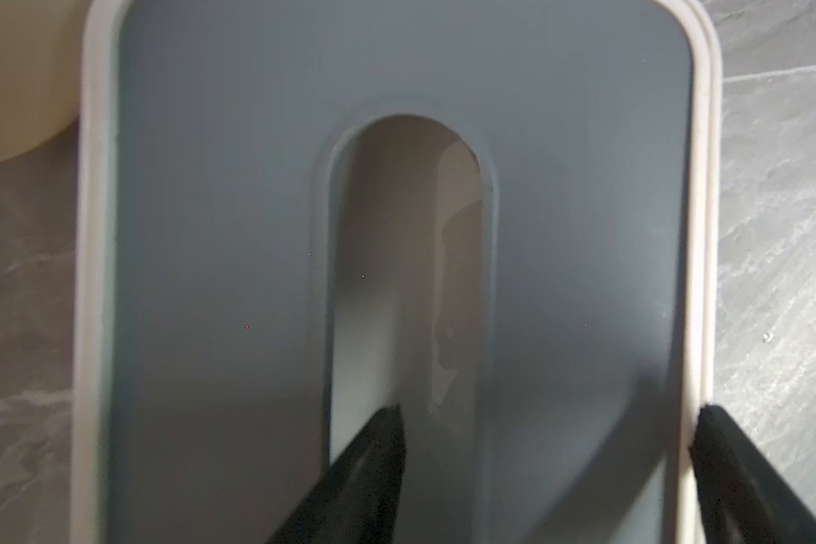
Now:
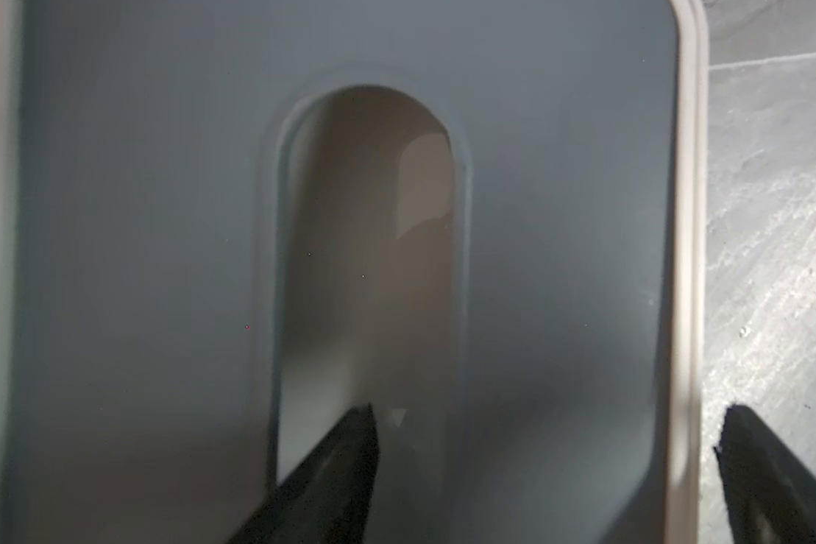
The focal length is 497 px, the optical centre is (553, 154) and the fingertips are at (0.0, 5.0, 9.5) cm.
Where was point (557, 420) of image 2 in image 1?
[576, 418]
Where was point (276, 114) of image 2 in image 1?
[326, 142]
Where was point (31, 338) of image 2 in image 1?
[130, 326]
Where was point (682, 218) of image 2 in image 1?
[694, 237]
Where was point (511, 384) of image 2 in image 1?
[534, 384]
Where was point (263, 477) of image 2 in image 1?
[319, 443]
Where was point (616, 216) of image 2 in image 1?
[634, 233]
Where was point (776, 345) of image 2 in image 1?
[800, 351]
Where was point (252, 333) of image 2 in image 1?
[308, 318]
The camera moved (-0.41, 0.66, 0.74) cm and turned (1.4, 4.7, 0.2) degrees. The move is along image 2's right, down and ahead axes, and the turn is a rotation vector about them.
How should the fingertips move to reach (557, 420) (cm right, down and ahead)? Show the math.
Same point in image 1: (576, 418)
Lens distortion: small
Corrected for the turn = (576, 418) rotated by (-1.4, -4.7, -0.2) degrees = (536, 434)
Shift in x = 536 - 557 = -21 px
Pixels from centre = 536 - 553 = -17 px
Depth = (focal length × move right - pixels from centre × move ahead) / shift = (497 × (-0.41) - (-17) × 0.74) / (-21) = (-203.77 - (-12.58)) / (-21) = -191.19 / (-21) = 9.1 cm
Right of the camera ≈ 0.1 cm
Down from the camera ≈ 4.6 cm
From the fingertips = (right, down, depth) - fingertips = (0.1, 4.6, 9.1) - (0.0, 5.0, 9.5) = (0.1, -0.4, -0.4) cm
Is that point where the fingertips would close? yes
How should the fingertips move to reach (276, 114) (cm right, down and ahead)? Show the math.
Same point in image 1: (326, 142)
Lens distortion: small
Corrected for the turn = (326, 142) rotated by (-1.4, -4.7, -0.2) degrees = (275, 155)
Shift in y = 155 - 114 = 41 px
Pixels from centre = 155 - 154 = 1 px
Depth = (focal length × move down - pixels from centre × move ahead) / shift = (497 × 0.66 - 1 × 0.74) / 41 = (328.02 - 0.74) / 41 = 327.28 / 41 = 8.0 cm
Right of the camera = (x - centre x) × depth / focal length = (276 - 553) × 8.0 / 497 = -4.5 cm
Down from the camera = (y - centre y) × depth / focal length = (114 - 154) × 8.0 / 497 = -0.6 cm
From the fingertips = (right, down, depth) - fingertips = (-4.5, -0.6, 8.0) - (0.0, 5.0, 9.5) = (-4.5, -5.6, -1.5) cm
Is that point where the fingertips would close? no
